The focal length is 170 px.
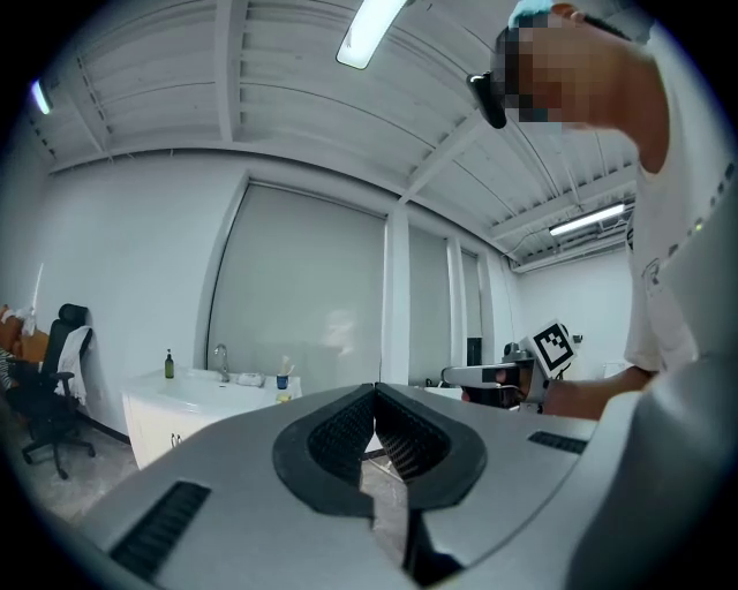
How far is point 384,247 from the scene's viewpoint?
6.112 feet

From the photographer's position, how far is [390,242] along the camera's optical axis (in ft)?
5.85

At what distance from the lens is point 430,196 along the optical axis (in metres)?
1.80

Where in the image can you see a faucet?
[218,352]

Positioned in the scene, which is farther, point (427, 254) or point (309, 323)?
point (427, 254)

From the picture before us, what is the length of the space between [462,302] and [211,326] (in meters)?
2.56

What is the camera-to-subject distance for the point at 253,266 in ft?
4.19

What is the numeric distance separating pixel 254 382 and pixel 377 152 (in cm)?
214.0

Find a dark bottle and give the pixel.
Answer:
(170,365)

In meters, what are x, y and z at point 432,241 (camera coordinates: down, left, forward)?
(-0.736, -0.831, 2.175)

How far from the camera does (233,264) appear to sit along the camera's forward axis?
47.46 inches

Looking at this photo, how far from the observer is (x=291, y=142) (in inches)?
47.50

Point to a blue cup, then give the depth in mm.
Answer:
(281, 379), 979 mm

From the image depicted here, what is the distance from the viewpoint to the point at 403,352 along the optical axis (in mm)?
1551

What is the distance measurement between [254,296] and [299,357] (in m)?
0.62

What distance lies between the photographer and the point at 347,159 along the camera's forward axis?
1.42 metres

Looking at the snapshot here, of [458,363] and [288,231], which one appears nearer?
[288,231]

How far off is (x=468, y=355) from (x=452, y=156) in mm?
2482

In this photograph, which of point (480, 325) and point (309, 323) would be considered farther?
point (480, 325)

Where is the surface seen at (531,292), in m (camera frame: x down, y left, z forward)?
(-0.094, -3.192, 2.739)
